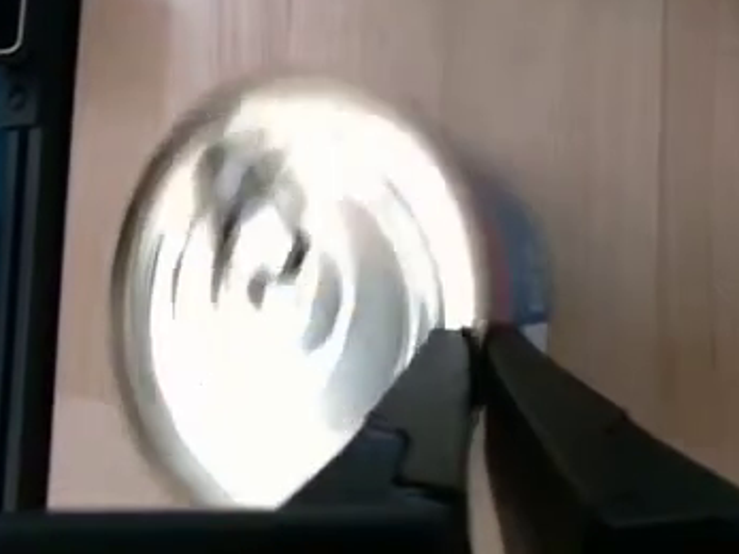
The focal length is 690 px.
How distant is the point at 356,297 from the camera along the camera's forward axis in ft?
0.387

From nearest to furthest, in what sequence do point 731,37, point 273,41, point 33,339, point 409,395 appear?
1. point 409,395
2. point 731,37
3. point 273,41
4. point 33,339

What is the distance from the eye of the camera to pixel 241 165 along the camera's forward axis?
0.130m

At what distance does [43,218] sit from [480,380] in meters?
0.156

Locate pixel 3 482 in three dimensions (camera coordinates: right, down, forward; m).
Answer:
(-0.105, 0.059, 0.209)

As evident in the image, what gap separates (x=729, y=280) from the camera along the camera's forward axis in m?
0.112

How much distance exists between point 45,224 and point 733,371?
178mm

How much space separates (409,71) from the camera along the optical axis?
143 millimetres

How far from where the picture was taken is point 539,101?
0.423 feet

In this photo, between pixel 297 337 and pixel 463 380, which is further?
pixel 297 337

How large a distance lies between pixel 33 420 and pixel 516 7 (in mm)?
170

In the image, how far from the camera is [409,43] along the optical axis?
143mm

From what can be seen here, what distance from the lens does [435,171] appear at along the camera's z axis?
11.5 cm

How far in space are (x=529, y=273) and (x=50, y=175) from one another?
0.143m

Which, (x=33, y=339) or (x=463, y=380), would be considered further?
(x=33, y=339)

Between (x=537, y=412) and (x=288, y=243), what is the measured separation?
6.1cm

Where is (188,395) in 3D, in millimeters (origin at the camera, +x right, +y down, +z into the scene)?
(-32, 21, 129)

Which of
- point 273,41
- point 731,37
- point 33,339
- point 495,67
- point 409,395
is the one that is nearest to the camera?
point 409,395

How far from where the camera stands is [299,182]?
12.4 centimetres

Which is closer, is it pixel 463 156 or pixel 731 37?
pixel 731 37

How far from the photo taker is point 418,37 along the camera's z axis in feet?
0.466

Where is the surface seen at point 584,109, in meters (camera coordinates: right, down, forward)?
(0.040, -0.031, 0.125)
